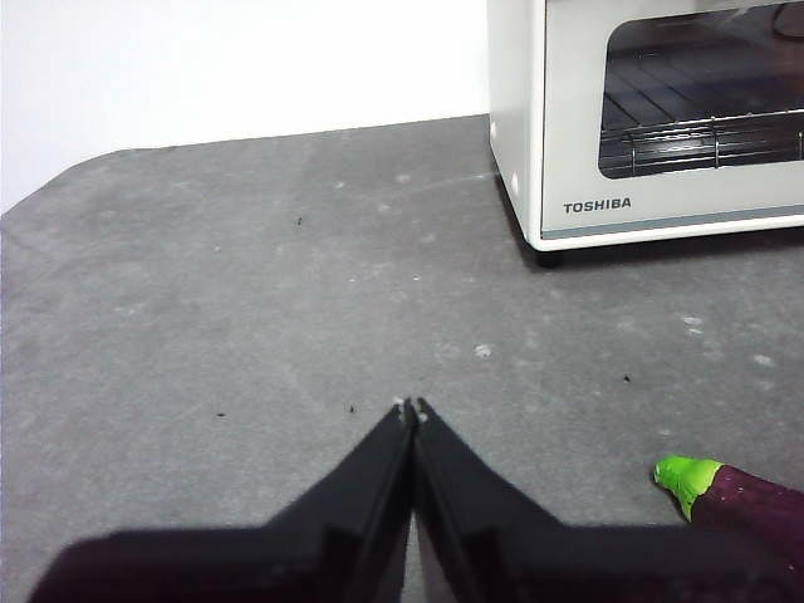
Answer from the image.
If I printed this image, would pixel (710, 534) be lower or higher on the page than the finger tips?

Lower.

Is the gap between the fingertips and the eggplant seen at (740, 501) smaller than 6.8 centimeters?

No.

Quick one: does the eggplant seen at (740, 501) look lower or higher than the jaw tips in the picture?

Lower.

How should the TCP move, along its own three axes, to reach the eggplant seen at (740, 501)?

11.9 centimeters to the right, then 7.0 centimeters down, then 6.5 centimeters forward.

